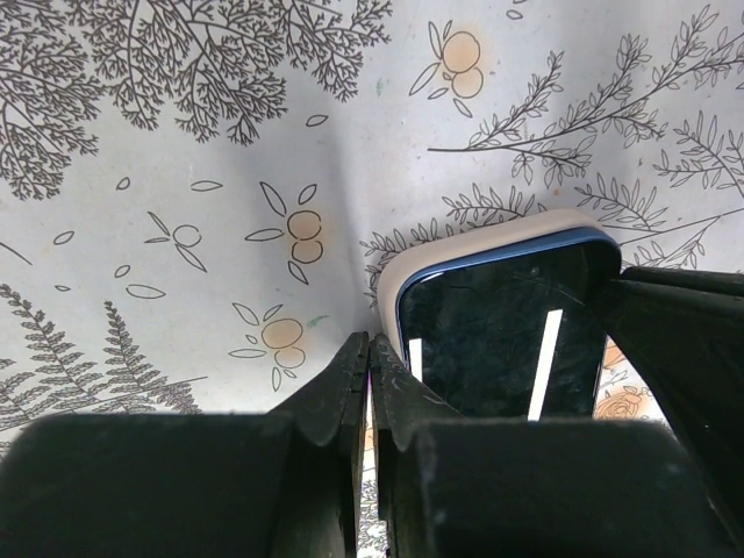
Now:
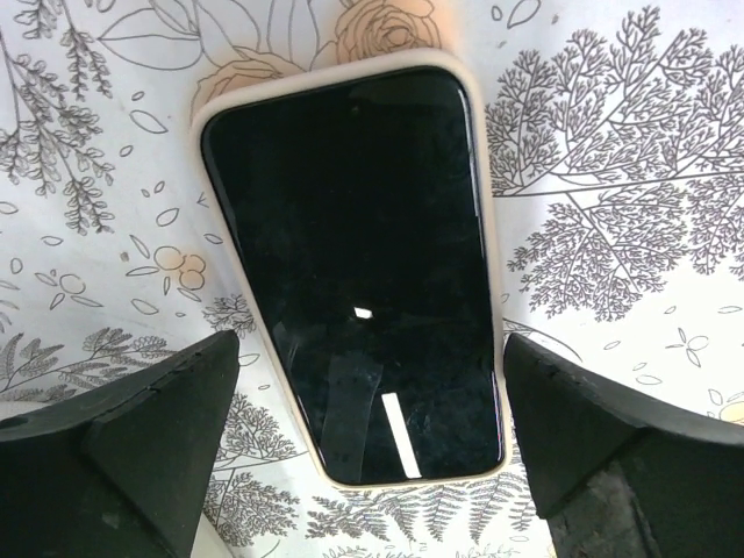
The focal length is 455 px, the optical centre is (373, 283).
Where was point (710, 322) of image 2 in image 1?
[189, 204]
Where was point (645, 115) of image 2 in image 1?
out of view
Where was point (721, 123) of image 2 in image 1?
out of view
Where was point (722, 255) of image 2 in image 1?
[157, 99]
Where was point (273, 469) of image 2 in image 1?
out of view
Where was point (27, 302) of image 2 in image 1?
out of view
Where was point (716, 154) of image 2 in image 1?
out of view
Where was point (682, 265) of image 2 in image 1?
[107, 112]
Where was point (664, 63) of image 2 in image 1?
out of view
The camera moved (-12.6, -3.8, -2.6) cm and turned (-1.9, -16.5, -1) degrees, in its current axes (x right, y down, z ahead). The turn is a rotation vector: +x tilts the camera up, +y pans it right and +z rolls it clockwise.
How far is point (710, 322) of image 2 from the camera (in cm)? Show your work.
Same point in image 1: (189, 204)
Lens distortion: small
With the camera's turn undone = (189, 204) rotated by (1.9, 16.5, 1) degrees = (330, 192)
Shift in x = 330 - 710 = -380 px
Pixels from centre = 330 - 373 = -43 px
Depth = (focal length * move right - pixels from centre * move ahead) / shift = (455 * (-12.6) - (-43) * (-2.6)) / (-380) = (-5733 - 111.8) / (-380) = -5844.8 / (-380) = 15.4 cm
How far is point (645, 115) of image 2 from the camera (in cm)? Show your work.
Same point in image 1: out of view, so can't triangulate
Depth ≈ 12.0 cm
